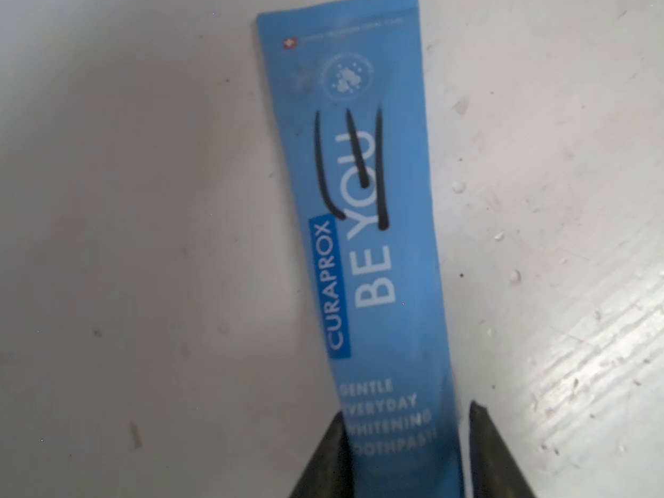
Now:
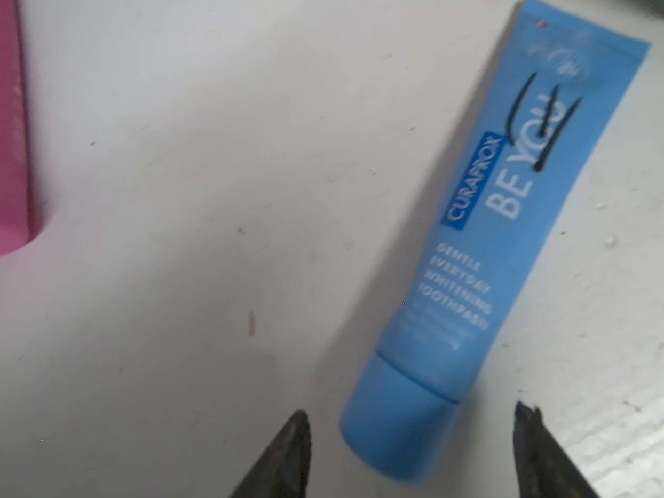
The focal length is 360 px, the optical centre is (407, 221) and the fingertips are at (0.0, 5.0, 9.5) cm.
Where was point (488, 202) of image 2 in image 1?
[358, 302]
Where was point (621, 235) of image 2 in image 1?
[523, 266]
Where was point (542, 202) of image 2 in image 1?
[411, 261]
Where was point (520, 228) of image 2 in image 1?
[406, 305]
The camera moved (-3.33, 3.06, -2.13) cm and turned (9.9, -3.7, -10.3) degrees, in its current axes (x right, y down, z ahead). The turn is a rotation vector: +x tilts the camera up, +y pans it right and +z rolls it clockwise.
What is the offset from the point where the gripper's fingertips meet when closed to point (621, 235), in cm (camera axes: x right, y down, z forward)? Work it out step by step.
Match in image 1: (523, 266)
Lens distortion: small
Corrected for the turn = (523, 266) rotated by (-9.9, 3.7, 10.3) degrees = (538, 357)
Parallax in y = 357 − 235 = 122 px
Pixels from centre = 357 − 221 = 136 px
Depth = (focal length × move down − pixels from centre × move ahead) / parallax = (360 × 3.06 − 136 × (-2.13)) / 122 = (1101.6 − (-289.68)) / 122 = 1391.28 / 122 = 11.4 cm
Right of the camera = (x − centre x) × depth / focal length = (621 − 407) × 11.4 / 360 = 6.8 cm
Down from the camera = (y − centre y) × depth / focal length = (235 − 221) × 11.4 / 360 = 0.4 cm
Offset = (right, down, depth) − fingertips = (6.8, 0.4, 11.4) − (0.0, 5.0, 9.5) = (6.8, -4.6, 1.9) cm
Between the fingers? no
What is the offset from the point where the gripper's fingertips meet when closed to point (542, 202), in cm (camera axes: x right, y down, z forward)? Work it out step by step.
Match in image 1: (411, 261)
Lens distortion: small
Corrected for the turn = (411, 261) rotated by (-9.9, 3.7, 10.3) degrees = (422, 328)
Parallax in y = 328 − 202 = 126 px
Pixels from centre = 328 − 221 = 107 px
Depth = (focal length × move down − pixels from centre × move ahead) / parallax = (360 × 3.06 − 107 × (-2.13)) / 126 = (1101.6 − (-227.91)) / 126 = 1329.51 / 126 = 10.6 cm
Right of the camera = (x − centre x) × depth / focal length = (542 − 407) × 10.6 / 360 = 4.0 cm
Down from the camera = (y − centre y) × depth / focal length = (202 − 221) × 10.6 / 360 = -0.6 cm
Offset = (right, down, depth) − fingertips = (4.0, -0.6, 10.6) − (0.0, 5.0, 9.5) = (4.0, -5.6, 1.1) cm
Between the fingers? no
